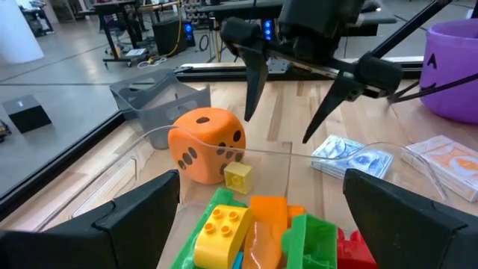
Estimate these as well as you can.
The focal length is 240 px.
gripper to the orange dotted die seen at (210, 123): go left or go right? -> left
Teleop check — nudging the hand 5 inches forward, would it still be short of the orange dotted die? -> yes
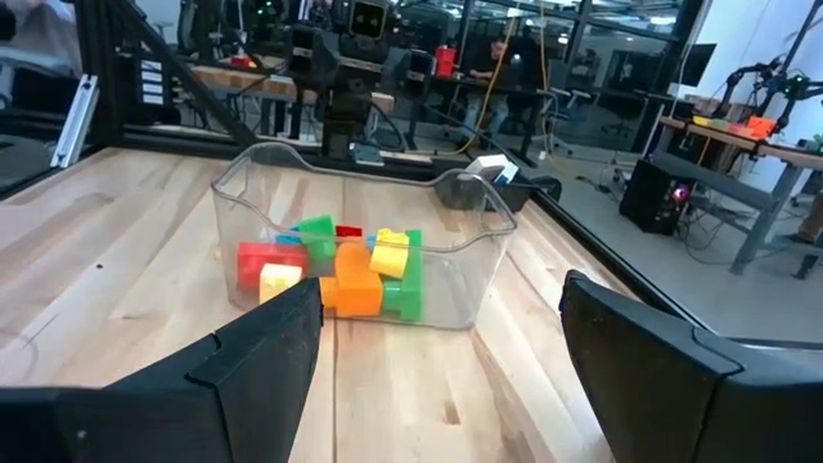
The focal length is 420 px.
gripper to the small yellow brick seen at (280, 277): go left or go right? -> left
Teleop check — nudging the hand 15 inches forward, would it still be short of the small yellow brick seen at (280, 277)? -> no
